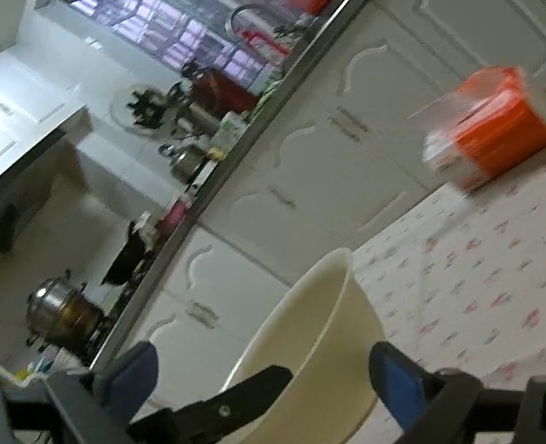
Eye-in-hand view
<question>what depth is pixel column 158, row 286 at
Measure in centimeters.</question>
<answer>154.7cm.</answer>
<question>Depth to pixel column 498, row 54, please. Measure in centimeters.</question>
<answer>111.3cm.</answer>
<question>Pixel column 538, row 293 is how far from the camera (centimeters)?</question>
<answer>25.5cm.</answer>
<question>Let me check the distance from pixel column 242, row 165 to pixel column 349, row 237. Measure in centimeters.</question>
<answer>49.1cm.</answer>
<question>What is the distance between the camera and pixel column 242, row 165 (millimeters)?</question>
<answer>1610mm.</answer>
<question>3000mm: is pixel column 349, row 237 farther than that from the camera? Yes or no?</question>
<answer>No.</answer>
